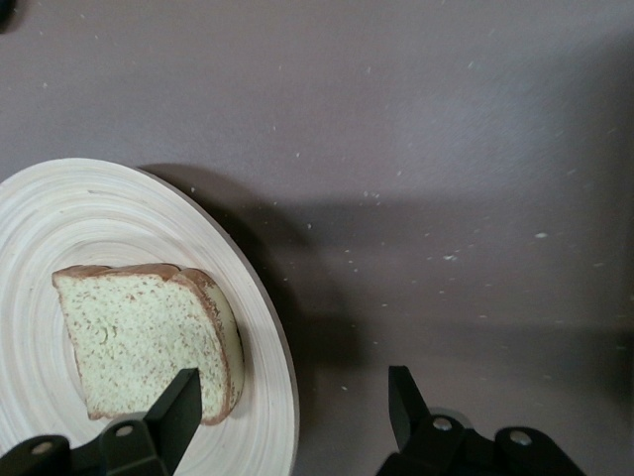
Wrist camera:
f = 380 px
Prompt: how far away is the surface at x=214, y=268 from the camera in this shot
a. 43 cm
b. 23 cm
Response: b

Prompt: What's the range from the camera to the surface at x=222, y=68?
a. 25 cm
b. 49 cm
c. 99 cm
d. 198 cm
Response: a

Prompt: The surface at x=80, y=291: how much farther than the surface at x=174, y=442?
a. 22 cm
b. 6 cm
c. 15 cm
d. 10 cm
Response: c

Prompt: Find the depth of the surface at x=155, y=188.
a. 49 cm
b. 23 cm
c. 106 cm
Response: b

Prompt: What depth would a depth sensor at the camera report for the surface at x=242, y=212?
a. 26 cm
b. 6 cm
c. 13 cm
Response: a

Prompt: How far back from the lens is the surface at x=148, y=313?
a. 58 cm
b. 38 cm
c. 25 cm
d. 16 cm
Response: c

